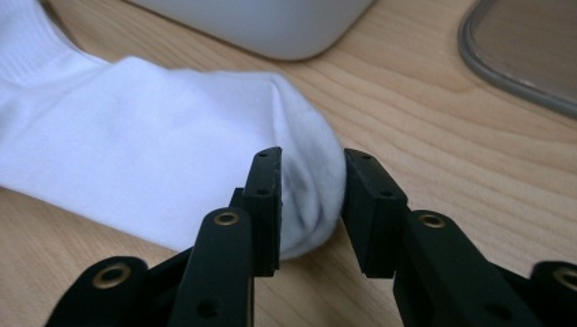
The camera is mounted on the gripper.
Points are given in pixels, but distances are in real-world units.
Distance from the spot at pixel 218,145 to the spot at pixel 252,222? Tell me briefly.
Around 0.056m, point to point.
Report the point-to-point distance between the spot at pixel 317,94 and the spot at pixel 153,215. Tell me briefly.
I'd say 0.094m.
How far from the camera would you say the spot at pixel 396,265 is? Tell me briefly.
I'd estimate 0.075m.
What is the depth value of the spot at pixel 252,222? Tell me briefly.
Estimated at 0.073m.
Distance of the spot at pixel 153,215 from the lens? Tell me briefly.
It's 0.104m away.
